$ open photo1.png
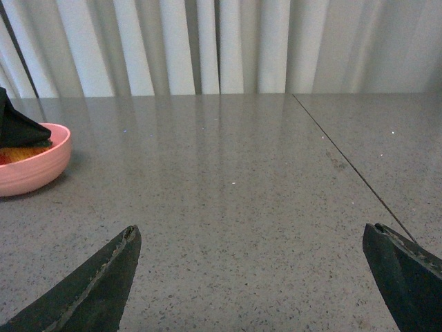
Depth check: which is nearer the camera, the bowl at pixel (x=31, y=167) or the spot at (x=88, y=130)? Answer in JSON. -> {"estimate": "bowl at pixel (x=31, y=167)"}
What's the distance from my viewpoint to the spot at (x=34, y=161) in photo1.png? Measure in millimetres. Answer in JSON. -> {"estimate_mm": 292}
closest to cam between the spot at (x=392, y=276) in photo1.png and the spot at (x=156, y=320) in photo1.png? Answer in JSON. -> {"estimate": "spot at (x=392, y=276) in photo1.png"}
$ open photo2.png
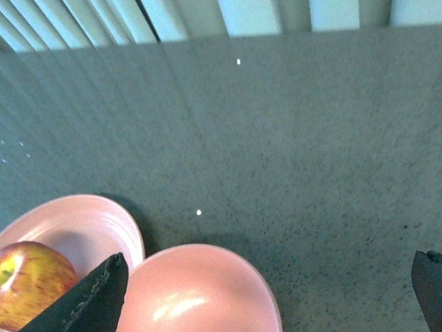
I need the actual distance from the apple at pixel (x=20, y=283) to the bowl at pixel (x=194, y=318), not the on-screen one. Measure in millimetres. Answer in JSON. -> {"estimate_mm": 138}
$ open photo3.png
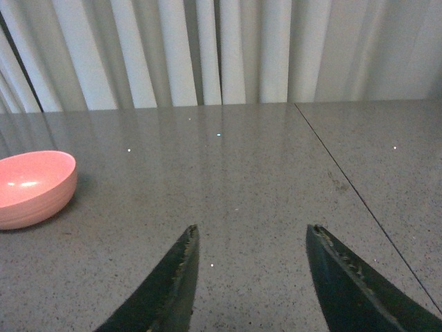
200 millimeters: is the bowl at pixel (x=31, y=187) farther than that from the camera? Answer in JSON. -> {"estimate": true}
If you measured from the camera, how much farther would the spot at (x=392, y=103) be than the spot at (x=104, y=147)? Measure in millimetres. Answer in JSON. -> {"estimate_mm": 163}
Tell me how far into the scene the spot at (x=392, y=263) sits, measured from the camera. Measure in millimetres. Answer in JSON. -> {"estimate_mm": 272}
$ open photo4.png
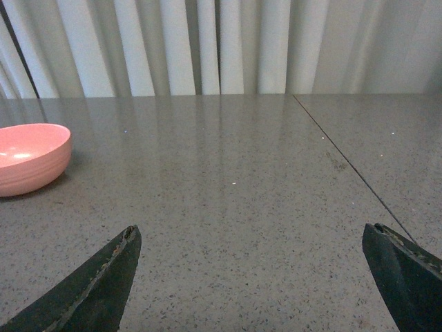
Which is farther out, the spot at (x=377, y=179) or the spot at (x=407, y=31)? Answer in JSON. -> {"estimate": "spot at (x=407, y=31)"}
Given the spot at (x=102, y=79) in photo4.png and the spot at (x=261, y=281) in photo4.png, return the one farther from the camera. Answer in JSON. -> {"estimate": "spot at (x=102, y=79) in photo4.png"}
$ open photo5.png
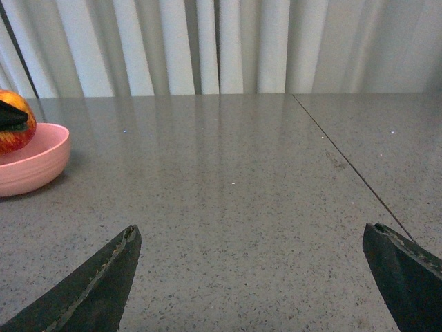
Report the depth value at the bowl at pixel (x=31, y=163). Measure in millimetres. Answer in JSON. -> {"estimate_mm": 289}
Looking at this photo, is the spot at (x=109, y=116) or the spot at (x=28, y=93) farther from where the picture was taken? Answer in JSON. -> {"estimate": "spot at (x=28, y=93)"}
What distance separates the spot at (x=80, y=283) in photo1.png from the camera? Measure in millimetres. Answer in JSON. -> {"estimate_mm": 69}
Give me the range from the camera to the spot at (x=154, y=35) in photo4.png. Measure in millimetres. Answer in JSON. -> {"estimate_mm": 641}
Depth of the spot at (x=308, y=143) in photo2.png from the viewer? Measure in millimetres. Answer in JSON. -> {"estimate_mm": 355}
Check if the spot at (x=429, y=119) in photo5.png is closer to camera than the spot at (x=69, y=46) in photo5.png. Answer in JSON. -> {"estimate": true}
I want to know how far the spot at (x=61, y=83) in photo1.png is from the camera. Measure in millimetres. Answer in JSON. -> {"estimate_mm": 692}
